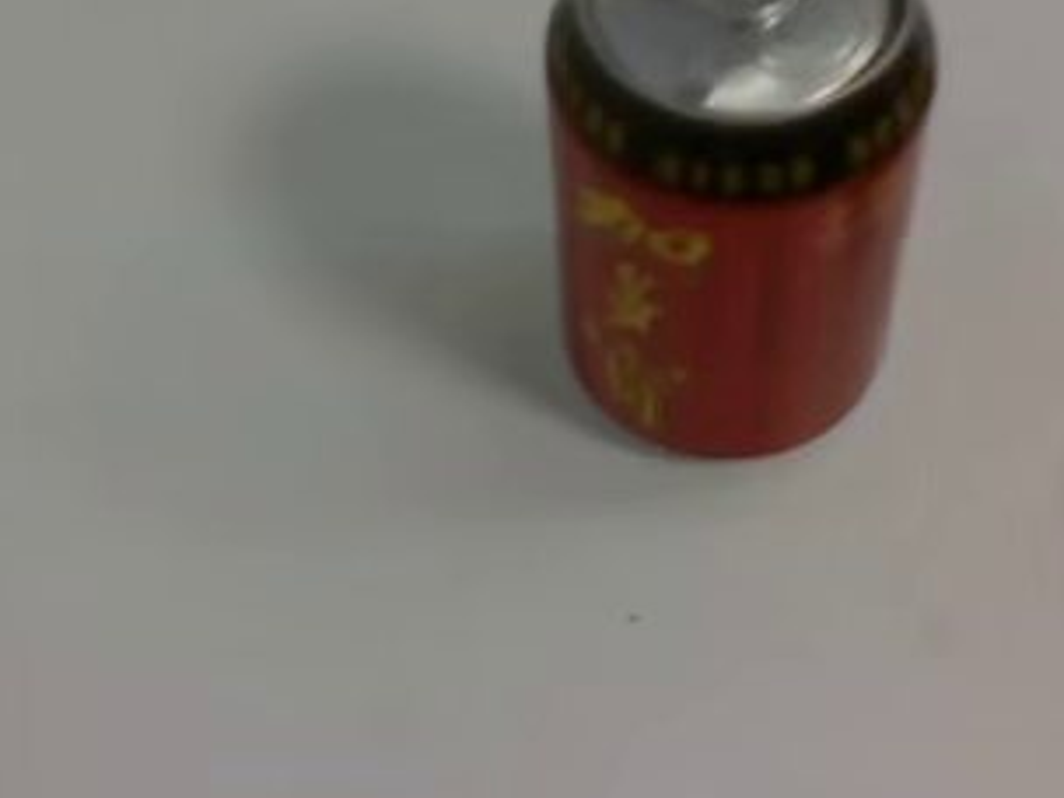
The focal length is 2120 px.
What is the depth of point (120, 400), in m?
0.429
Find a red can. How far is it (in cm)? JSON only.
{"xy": [740, 33], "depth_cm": 33.4}
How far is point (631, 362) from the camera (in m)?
0.390
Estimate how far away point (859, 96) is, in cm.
33.0
